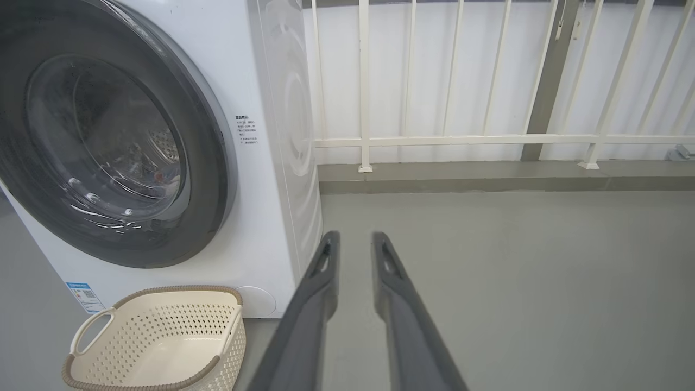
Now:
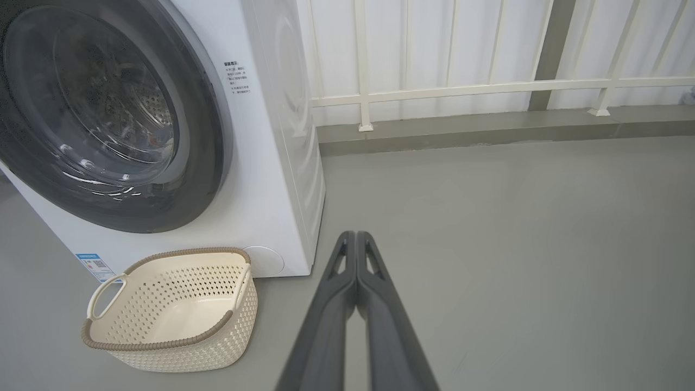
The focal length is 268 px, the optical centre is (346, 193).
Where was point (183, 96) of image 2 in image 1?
[195, 143]
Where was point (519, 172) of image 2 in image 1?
[513, 222]
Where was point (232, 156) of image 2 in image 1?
[235, 198]
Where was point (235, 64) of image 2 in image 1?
[246, 118]
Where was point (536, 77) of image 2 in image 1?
[528, 131]
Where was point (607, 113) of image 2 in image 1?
[596, 166]
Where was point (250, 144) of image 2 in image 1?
[252, 188]
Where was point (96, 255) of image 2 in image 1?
[87, 285]
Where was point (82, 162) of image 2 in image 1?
[88, 195]
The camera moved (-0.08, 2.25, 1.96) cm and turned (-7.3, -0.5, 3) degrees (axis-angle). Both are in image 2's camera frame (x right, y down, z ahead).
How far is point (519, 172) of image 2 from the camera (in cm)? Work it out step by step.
Match in image 1: (513, 222)
Lens distortion: small
Without the rotation = (513, 222) rotated by (7.3, 0.5, -3) degrees = (516, 179)
Parallax in y = 179 - 172 = 7 px, too small to triangulate
Depth by eye ≈ 96.6 cm
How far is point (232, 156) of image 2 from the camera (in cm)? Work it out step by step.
Match in image 1: (235, 198)
Lens distortion: small
Without the rotation = (235, 198) rotated by (7.3, 0.5, -3) degrees = (237, 170)
Parallax in y = 170 - 156 = 14 px
Pixels from centre = 170 - 193 = -23 px
Depth = (focal length × move down - pixels from centre × move ahead) / parallax = (268 × 2.25 - (-23) × 1.96) / 14 = (603 - (-45.08)) / 14 = 648.08 / 14 = 46.3 cm
